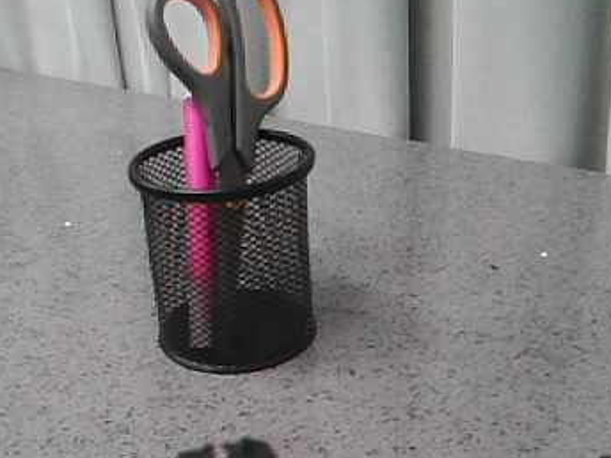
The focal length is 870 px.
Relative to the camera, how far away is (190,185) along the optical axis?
1.409 feet

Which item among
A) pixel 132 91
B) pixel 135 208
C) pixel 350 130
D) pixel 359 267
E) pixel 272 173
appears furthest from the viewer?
pixel 132 91

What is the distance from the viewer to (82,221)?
1.965ft

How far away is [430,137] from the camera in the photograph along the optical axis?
2.394 feet

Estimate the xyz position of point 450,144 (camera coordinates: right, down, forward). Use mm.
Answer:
(117, -68, 728)

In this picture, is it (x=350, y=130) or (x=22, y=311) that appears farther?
(x=350, y=130)

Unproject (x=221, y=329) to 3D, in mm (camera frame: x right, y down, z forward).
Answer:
(-40, 47, 406)

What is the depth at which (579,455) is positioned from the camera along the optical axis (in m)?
0.35

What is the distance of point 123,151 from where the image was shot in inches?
28.68

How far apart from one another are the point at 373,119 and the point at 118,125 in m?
0.24

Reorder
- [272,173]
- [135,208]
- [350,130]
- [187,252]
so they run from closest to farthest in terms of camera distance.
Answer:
1. [187,252]
2. [272,173]
3. [135,208]
4. [350,130]

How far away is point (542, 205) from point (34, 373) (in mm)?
343

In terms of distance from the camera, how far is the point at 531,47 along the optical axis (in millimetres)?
636

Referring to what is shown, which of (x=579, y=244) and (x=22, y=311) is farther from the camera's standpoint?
(x=579, y=244)

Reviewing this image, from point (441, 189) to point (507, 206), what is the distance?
50 millimetres

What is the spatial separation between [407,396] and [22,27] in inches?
30.57

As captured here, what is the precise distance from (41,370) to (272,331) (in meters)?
0.12

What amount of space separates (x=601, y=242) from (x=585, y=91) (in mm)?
158

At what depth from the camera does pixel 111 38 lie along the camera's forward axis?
2.985ft

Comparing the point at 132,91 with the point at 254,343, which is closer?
the point at 254,343

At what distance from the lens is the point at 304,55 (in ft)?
2.49

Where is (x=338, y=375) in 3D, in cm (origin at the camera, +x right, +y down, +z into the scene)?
(1.6, 7.0, 41.2)

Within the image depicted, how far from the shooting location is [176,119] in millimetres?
804
